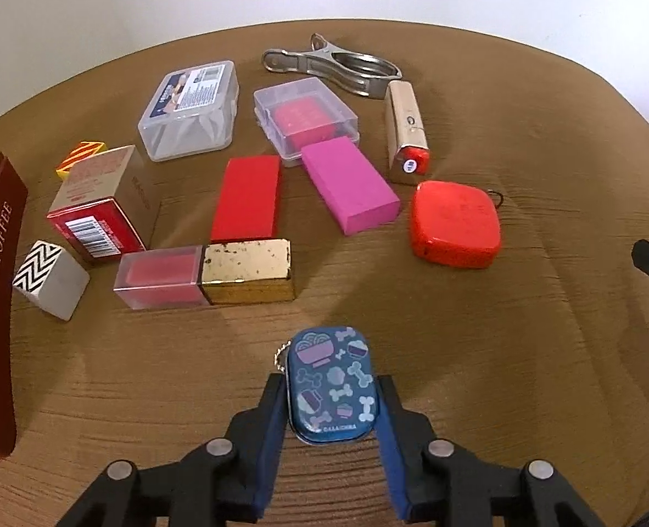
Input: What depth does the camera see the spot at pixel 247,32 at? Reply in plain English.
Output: The spot at pixel 247,32 appears at a camera distance of 13 in.
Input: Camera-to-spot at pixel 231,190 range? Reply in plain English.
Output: Looking through the camera, the spot at pixel 231,190 is about 6 in away.
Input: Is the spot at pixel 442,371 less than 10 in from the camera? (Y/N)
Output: Y
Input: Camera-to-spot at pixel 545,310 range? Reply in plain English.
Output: The distance between the lens and the spot at pixel 545,310 is 6 in.
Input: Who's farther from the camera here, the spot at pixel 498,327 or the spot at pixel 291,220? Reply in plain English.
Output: When the spot at pixel 498,327 and the spot at pixel 291,220 are compared by camera distance, the farther is the spot at pixel 291,220.
